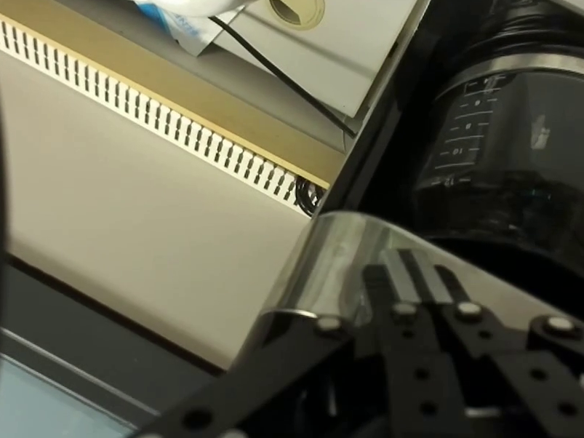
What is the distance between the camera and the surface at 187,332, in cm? approximately 50 cm
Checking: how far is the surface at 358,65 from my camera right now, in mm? approximately 575 mm
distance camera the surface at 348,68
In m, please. approximately 0.58 m
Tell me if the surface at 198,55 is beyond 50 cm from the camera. yes
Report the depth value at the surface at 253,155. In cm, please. approximately 55 cm
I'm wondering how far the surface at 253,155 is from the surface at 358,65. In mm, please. approximately 152 mm
